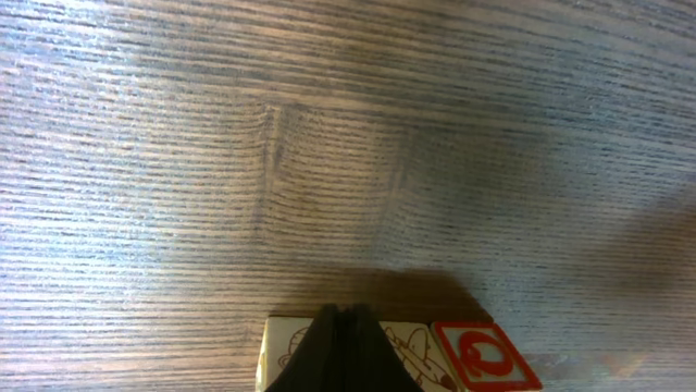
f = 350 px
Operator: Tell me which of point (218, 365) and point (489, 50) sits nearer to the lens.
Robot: point (489, 50)
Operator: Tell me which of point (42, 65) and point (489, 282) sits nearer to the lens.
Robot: point (42, 65)
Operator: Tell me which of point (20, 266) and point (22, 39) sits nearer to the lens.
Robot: point (22, 39)
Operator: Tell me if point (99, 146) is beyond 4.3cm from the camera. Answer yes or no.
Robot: yes
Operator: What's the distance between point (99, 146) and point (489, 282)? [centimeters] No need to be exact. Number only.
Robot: 13
